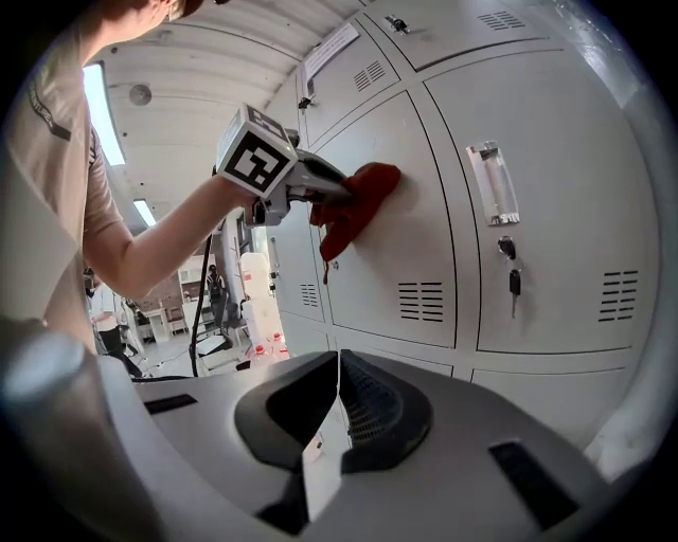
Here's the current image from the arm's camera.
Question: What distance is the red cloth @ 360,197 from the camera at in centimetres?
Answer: 23.7

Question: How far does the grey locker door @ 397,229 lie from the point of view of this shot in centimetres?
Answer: 23.3

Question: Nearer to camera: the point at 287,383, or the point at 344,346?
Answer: point at 287,383

